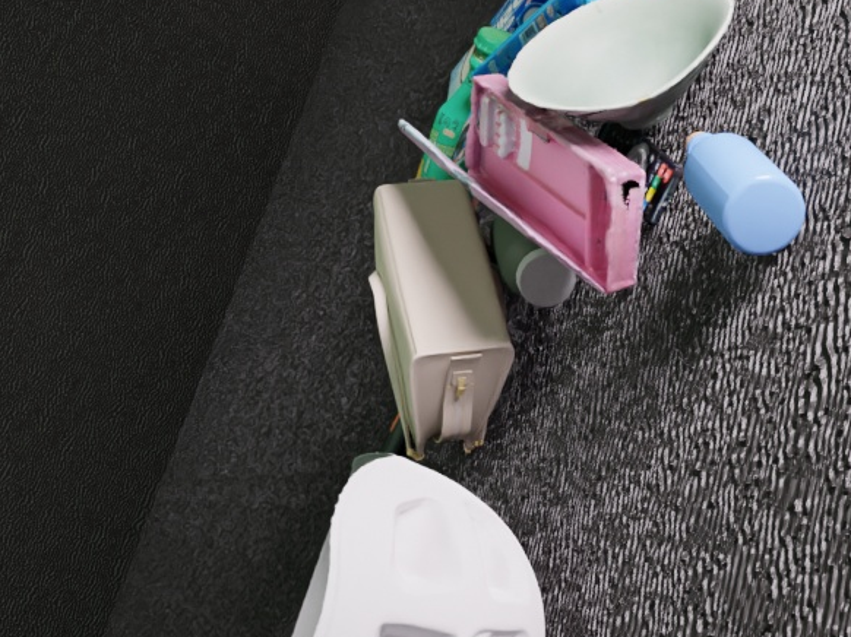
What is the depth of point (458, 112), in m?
1.29
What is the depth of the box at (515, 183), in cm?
97.4
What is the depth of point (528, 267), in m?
1.01
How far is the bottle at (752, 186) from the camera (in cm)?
78.8
